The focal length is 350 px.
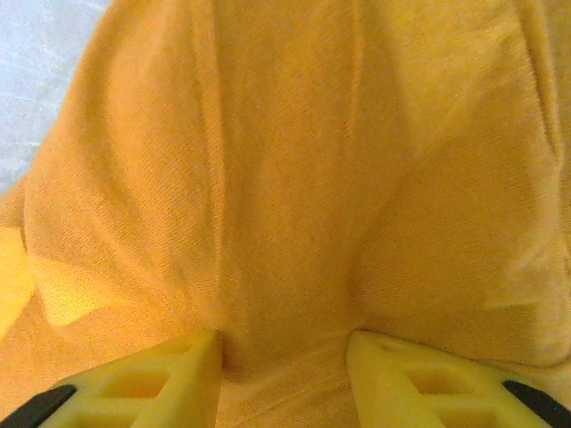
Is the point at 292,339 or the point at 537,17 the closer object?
the point at 537,17

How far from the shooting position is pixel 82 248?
92 mm

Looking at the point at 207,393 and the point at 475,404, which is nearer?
the point at 475,404

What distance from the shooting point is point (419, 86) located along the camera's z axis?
0.07 m

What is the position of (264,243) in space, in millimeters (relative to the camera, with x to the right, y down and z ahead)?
(-4, 7, 87)

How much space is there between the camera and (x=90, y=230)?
90mm

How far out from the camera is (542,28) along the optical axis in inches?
2.54

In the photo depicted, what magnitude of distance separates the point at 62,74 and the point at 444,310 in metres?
0.12

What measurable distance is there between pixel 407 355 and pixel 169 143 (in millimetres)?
74

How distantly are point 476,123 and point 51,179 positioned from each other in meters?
0.10

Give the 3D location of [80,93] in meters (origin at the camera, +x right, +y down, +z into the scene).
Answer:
(-0.051, -0.031, 0.088)

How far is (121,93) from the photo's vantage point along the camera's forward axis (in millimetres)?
86

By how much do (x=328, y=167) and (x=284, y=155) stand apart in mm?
11

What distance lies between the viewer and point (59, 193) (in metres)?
0.09

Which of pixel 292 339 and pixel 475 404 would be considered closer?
pixel 475 404

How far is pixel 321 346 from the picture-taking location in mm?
96

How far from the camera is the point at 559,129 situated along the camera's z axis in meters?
0.07

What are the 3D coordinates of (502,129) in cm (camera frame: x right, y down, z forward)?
(4.6, -1.8, 7.2)

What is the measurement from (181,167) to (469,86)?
6.6 centimetres

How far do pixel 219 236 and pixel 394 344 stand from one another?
5.0 cm

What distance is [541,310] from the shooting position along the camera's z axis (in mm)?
79
